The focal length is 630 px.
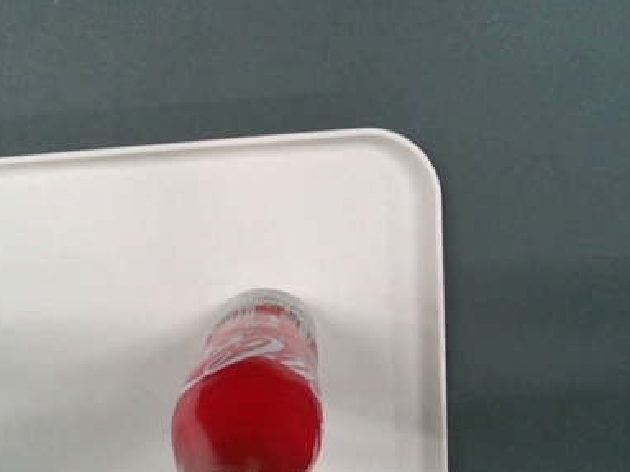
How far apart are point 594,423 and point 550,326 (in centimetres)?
5.9

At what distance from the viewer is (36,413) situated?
31.3 cm

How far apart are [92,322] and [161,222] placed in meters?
0.062

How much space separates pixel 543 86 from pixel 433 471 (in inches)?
7.83

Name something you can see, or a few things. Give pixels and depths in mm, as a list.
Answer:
- coke bottle (243,448): 173 mm

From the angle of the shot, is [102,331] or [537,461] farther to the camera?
[537,461]

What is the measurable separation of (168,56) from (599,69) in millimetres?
203

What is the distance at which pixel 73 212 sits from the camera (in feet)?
0.995

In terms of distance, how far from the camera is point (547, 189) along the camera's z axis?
31.7 cm

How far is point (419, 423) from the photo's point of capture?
1.059 ft

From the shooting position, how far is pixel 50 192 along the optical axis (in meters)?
0.302

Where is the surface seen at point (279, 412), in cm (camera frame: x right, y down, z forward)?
(-1.1, 5.5, 19.2)

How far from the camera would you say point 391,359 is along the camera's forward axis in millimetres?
319

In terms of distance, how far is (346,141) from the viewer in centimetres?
30.7

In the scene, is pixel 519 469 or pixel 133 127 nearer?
pixel 133 127

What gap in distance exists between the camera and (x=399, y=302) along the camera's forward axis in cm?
31.6

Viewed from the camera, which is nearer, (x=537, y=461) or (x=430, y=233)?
(x=430, y=233)

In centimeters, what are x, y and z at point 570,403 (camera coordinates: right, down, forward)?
(13.2, 8.7, 33.0)
